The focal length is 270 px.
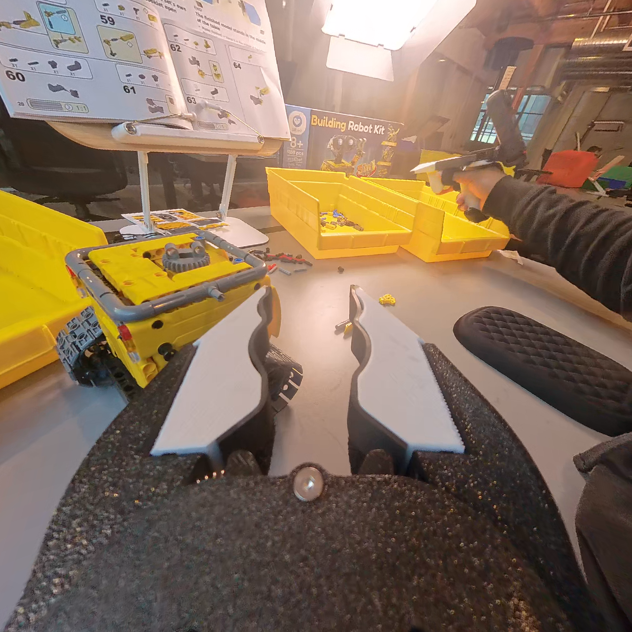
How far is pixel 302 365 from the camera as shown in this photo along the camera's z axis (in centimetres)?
26.8

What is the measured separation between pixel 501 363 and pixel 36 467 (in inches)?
15.86

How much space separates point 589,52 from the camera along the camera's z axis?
4424mm

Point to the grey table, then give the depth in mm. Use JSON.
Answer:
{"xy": [427, 284], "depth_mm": 453}

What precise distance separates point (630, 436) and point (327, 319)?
283mm

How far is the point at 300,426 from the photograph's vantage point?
0.699 ft

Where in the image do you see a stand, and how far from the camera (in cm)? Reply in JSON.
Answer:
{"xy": [188, 137], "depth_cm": 35.6}

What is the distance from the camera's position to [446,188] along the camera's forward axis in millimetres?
556

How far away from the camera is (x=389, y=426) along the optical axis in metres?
0.07

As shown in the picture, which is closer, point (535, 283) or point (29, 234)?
point (29, 234)

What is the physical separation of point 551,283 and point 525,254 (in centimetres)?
17.7

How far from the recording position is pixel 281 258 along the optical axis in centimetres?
45.4

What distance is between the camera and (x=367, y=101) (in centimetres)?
67.0

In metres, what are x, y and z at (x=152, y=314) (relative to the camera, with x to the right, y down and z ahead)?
(-0.081, -0.001, 0.131)

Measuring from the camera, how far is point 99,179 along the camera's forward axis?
5.582ft

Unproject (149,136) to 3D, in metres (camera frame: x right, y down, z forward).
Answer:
(-0.206, -0.222, 0.328)

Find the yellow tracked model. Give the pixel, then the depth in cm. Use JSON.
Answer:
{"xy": [164, 290], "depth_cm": 14.1}

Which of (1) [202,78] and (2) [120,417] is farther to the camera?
(1) [202,78]

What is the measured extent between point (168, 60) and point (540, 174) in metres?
3.41

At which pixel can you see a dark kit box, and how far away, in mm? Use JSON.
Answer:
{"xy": [345, 137], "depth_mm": 665}

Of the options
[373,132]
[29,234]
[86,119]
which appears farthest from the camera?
[373,132]
